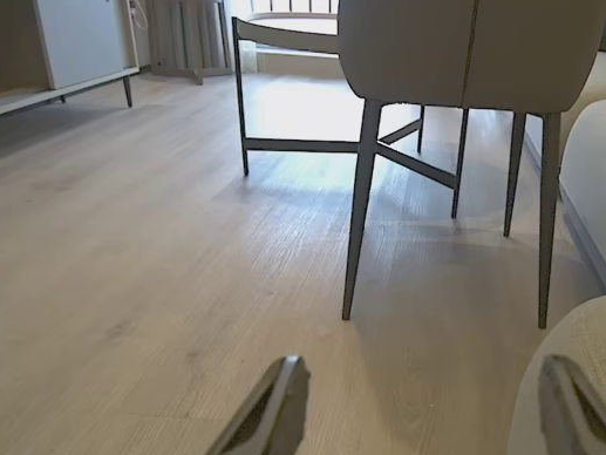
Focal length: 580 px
Operator: Do you think pixel x=107, y=405 or pixel x=475, y=260 is closer to the camera? Return JSON.
Robot: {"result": "pixel x=107, y=405"}
Operator: between pixel x=178, y=279 and pixel x=501, y=172 which is further from camera
Return JSON.
Robot: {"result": "pixel x=501, y=172"}
Operator: Which is farther from the spot the photo was taken from, pixel x=273, y=235 or pixel x=246, y=338? Return JSON.
Robot: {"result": "pixel x=273, y=235"}
